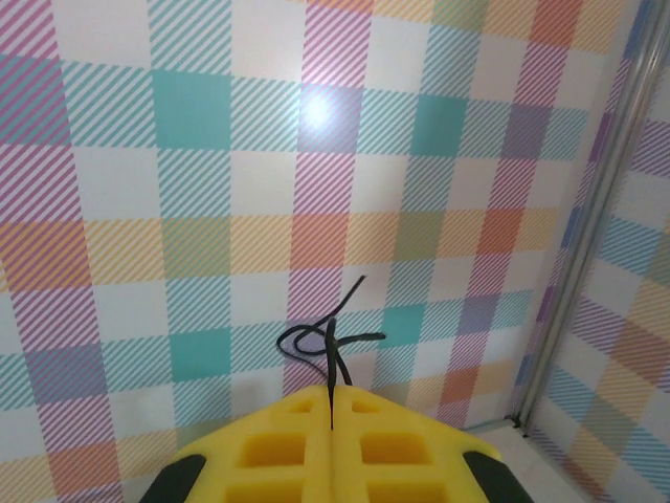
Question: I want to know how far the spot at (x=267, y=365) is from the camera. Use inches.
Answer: 26 inches.

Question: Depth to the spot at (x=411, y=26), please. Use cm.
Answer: 54 centimetres.

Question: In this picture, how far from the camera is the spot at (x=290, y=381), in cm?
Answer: 70 centimetres.

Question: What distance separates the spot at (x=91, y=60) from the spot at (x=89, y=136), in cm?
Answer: 8 centimetres.

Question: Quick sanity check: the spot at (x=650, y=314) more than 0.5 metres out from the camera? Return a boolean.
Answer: True

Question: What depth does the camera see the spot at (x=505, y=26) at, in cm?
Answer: 59 centimetres.

